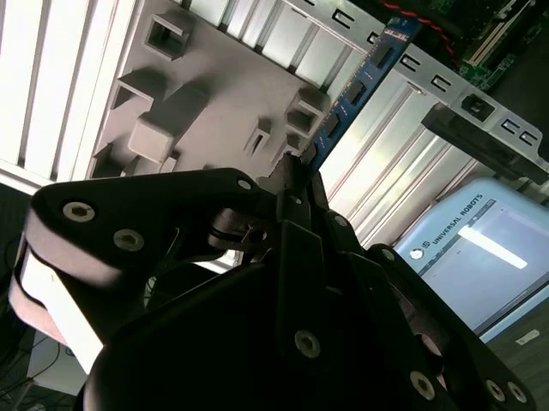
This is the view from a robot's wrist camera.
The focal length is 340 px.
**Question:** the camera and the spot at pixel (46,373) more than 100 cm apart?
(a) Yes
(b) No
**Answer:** (a)

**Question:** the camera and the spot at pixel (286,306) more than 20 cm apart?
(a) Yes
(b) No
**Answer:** (b)

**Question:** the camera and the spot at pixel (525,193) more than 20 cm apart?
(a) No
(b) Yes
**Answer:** (b)

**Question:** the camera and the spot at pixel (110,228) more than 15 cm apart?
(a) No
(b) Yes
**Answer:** (a)

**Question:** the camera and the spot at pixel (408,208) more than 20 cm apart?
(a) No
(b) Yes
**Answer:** (b)

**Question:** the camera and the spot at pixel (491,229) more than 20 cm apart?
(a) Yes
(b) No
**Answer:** (a)

